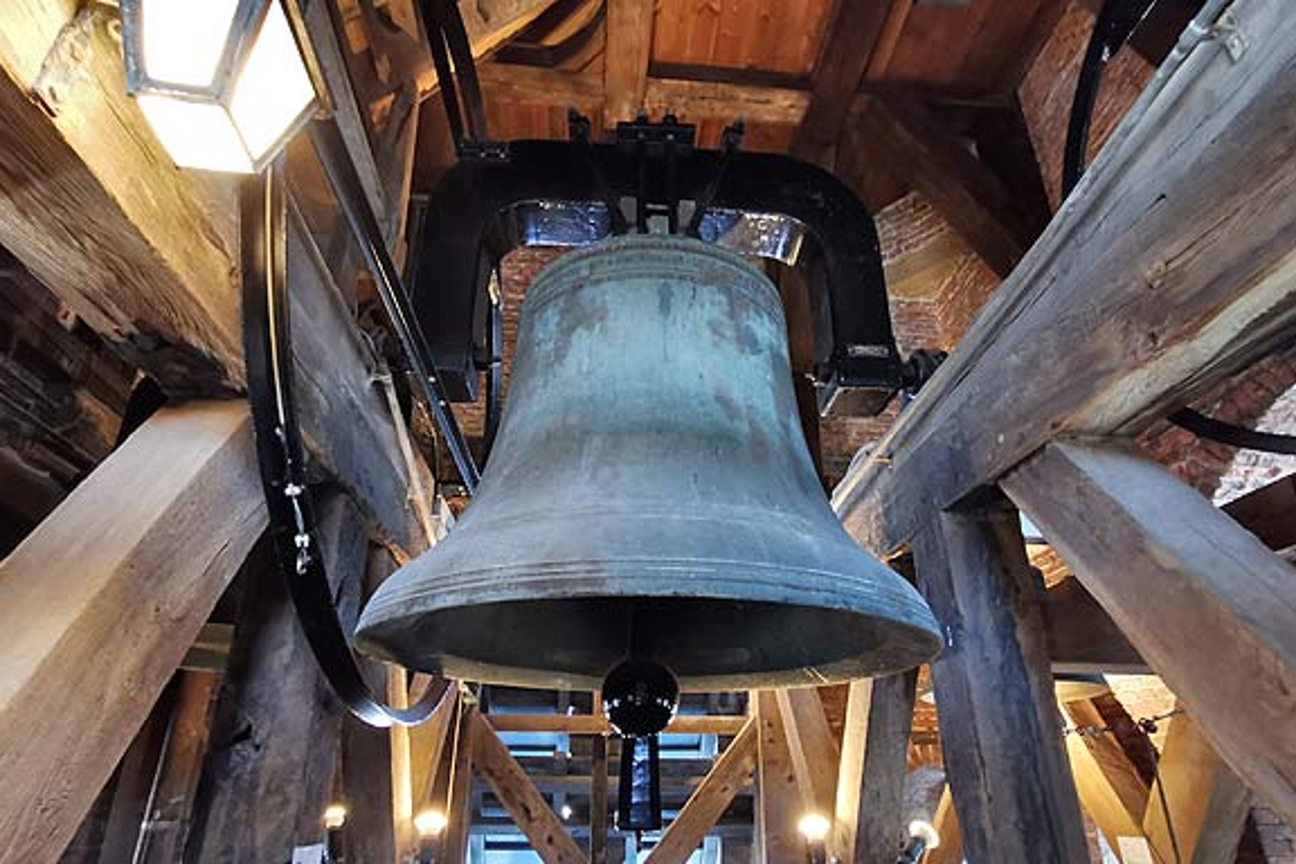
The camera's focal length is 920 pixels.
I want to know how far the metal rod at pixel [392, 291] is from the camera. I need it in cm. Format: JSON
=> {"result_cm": 304.9}
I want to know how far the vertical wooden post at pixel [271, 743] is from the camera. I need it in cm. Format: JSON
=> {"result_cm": 299.8}
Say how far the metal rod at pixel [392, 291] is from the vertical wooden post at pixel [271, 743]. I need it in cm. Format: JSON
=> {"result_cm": 152.9}
